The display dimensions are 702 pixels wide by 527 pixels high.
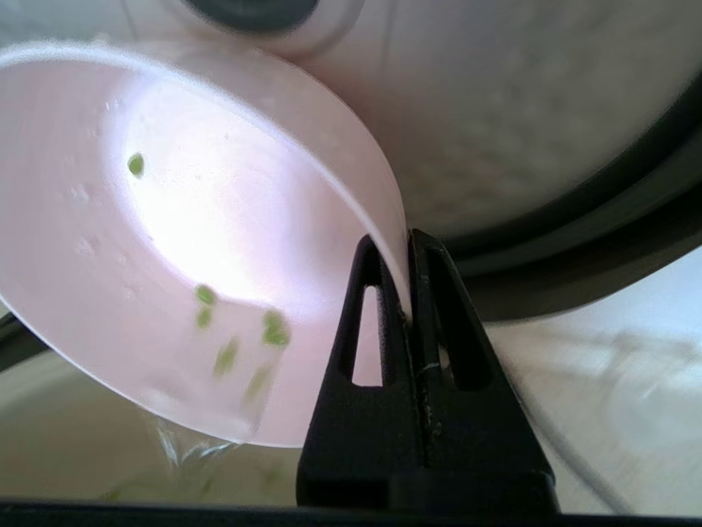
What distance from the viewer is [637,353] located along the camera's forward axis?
442mm

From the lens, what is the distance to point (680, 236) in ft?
0.468

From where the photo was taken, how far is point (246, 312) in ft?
0.701

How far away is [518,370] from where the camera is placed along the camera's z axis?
0.449 metres

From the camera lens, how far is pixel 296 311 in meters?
0.210
